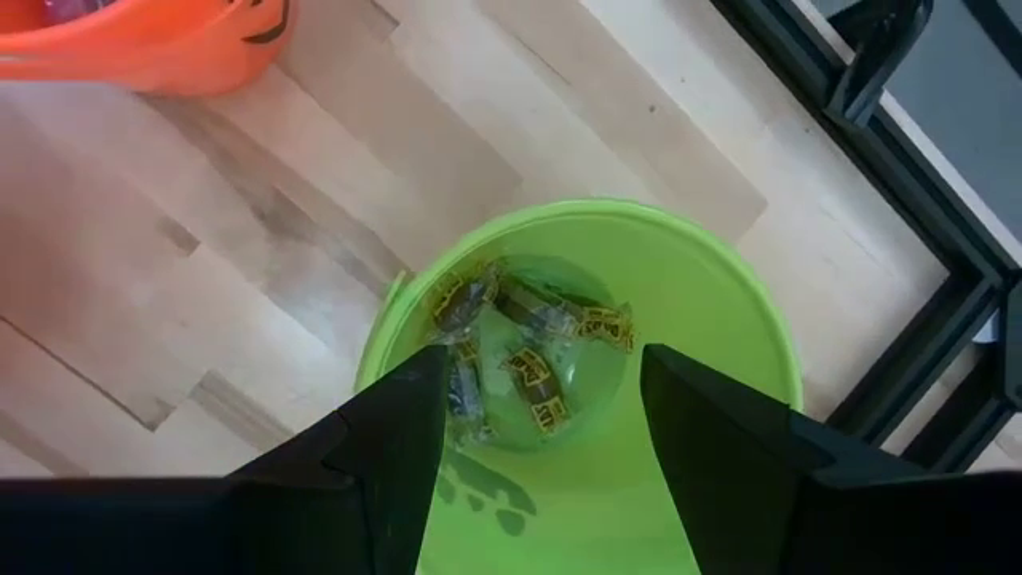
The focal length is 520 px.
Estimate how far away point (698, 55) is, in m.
0.28
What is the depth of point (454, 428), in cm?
25.8
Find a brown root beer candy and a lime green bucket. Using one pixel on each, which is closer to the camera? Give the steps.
Brown root beer candy: at (530, 369), depth ≈ 26.7 cm
Lime green bucket: at (559, 510), depth ≈ 22.8 cm
Comparison: 22.8 < 26.7
Closer: lime green bucket
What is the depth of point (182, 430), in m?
0.26
